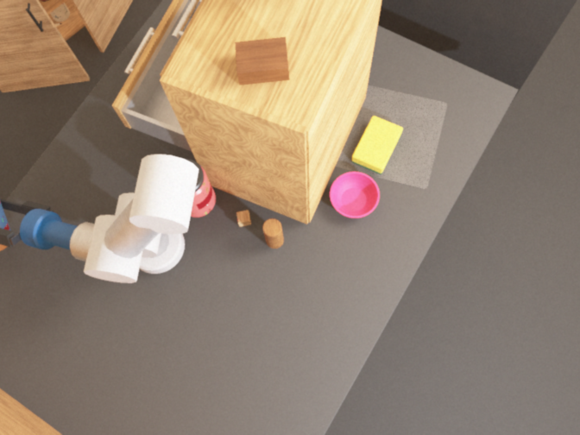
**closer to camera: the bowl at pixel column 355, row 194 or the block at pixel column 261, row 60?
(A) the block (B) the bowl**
(A)

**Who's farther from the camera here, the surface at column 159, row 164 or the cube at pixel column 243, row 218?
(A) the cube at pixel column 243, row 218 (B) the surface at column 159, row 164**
(A)

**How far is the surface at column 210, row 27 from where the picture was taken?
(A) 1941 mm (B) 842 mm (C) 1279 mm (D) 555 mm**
(B)

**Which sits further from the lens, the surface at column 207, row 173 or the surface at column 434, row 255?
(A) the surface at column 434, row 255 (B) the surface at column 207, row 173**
(A)

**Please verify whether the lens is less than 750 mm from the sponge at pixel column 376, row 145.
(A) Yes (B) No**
(B)

